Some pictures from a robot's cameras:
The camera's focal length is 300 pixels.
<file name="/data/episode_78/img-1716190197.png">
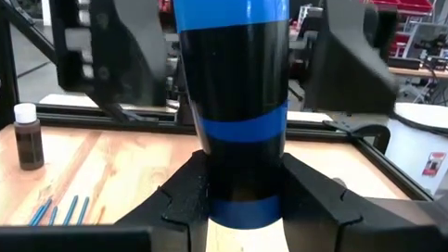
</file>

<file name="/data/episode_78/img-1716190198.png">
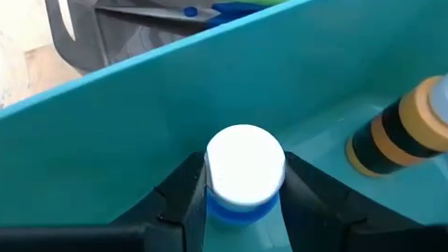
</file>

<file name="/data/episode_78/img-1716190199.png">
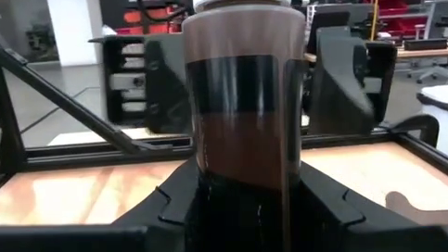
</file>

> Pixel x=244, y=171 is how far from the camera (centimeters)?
7.7 centimeters
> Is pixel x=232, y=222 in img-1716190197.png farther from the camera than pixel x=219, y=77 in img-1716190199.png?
yes
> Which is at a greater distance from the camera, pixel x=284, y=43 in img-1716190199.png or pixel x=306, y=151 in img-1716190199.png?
pixel x=306, y=151 in img-1716190199.png
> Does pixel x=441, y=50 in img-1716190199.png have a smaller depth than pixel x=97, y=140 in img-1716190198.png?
no
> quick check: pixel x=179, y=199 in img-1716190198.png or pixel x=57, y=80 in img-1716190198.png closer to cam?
pixel x=179, y=199 in img-1716190198.png
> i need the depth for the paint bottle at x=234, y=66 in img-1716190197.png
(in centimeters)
8.2 centimeters
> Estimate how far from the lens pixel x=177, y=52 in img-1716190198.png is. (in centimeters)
8.5 centimeters
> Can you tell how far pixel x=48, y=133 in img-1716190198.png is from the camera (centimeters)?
8.5 centimeters
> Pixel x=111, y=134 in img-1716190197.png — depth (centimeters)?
58.6 centimeters
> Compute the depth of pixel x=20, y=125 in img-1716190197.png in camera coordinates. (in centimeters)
41.6 centimeters
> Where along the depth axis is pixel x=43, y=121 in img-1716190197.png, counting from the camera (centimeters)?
57.8 centimeters
